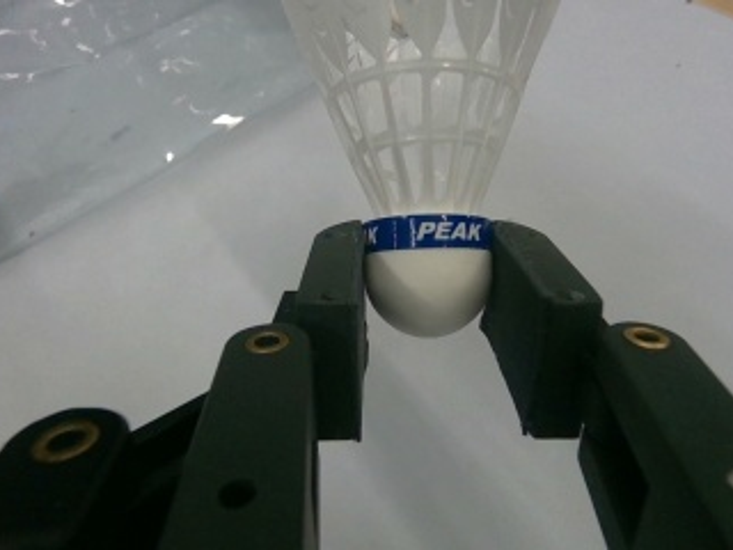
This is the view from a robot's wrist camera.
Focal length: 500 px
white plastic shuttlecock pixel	column 427, row 173
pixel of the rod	Rod not visible.
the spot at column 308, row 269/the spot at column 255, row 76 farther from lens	The spot at column 255, row 76.
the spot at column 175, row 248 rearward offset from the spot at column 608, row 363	14 cm.
